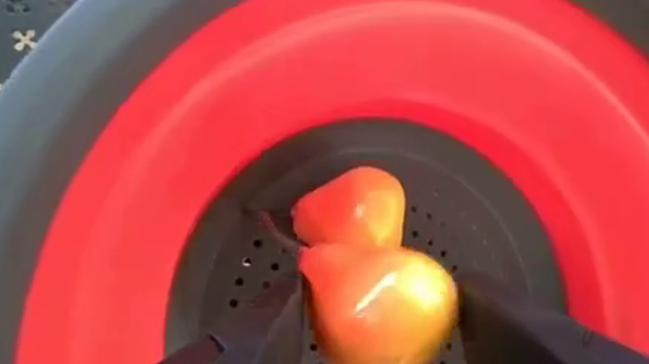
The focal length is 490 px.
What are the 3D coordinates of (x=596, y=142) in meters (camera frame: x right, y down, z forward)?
(0.081, -0.012, 0.141)

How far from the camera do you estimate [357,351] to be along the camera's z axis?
0.084 metres

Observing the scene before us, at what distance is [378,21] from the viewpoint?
0.383 feet

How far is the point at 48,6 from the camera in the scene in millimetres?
146

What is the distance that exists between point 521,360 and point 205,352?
4.8 cm

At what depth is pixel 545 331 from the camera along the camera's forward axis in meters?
0.071

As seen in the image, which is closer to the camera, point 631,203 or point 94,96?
point 94,96

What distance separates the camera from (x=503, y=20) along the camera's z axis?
126mm

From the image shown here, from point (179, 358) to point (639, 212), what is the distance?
0.138m

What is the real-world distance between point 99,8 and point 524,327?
0.277ft

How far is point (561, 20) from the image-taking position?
127 mm

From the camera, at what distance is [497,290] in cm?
9.1

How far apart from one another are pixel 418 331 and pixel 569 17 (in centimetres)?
9.5

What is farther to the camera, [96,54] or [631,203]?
[631,203]

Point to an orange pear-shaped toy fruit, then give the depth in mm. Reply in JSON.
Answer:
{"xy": [378, 302], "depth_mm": 84}

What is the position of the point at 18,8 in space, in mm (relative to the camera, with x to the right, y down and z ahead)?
(-87, -49, 142)

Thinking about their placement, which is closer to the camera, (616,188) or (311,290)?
(311,290)

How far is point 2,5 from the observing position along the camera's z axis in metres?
0.141
